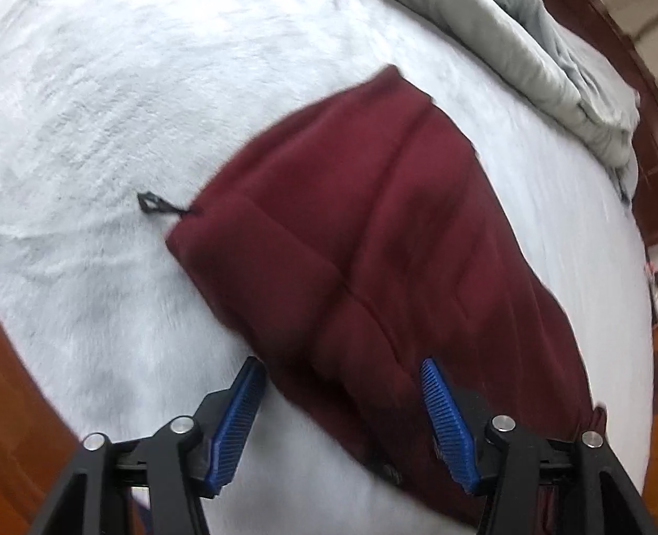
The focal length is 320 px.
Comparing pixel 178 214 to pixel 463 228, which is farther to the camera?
pixel 463 228

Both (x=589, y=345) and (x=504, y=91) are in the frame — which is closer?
(x=589, y=345)

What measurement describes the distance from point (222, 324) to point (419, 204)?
10.3cm

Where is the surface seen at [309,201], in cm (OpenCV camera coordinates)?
(-0.8, -2.6, 12.6)

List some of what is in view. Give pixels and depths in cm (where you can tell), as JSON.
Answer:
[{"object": "pants", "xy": [396, 235], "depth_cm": 13.6}, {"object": "black drawstring", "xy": [154, 204], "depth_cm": 11.7}, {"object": "grey comforter", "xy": [527, 25]}]

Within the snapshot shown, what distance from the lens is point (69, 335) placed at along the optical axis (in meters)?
0.095

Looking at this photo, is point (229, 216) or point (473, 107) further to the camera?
point (473, 107)

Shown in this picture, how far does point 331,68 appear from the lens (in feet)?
0.650

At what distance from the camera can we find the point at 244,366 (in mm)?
110

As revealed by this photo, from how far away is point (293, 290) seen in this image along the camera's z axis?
11.1cm

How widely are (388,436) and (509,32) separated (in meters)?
0.696

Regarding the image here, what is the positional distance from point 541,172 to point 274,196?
0.525 metres

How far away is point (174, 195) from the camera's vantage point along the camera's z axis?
12.1cm

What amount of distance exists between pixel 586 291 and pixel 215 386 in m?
0.557

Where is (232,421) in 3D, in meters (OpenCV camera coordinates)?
(-0.027, 0.043, 0.080)

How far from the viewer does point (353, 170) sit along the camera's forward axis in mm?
140

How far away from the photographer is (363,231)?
131 millimetres

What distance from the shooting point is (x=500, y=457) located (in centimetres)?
6.0
